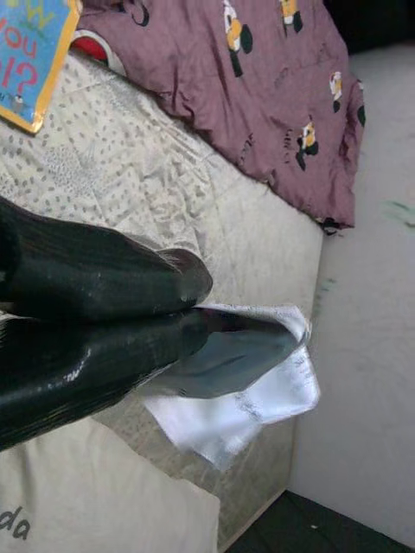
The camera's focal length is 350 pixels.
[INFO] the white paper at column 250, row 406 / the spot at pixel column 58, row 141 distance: 47 cm
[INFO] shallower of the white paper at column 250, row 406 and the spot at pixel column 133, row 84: the white paper at column 250, row 406
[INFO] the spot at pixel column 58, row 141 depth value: 48 cm
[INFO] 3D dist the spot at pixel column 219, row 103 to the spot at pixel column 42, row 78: 38 cm
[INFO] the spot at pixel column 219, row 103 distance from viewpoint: 73 cm
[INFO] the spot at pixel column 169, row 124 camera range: 65 cm
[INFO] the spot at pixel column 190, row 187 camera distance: 72 cm
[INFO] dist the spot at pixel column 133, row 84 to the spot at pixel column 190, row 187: 21 cm
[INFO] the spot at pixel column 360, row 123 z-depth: 140 cm
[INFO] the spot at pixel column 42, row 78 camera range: 44 cm
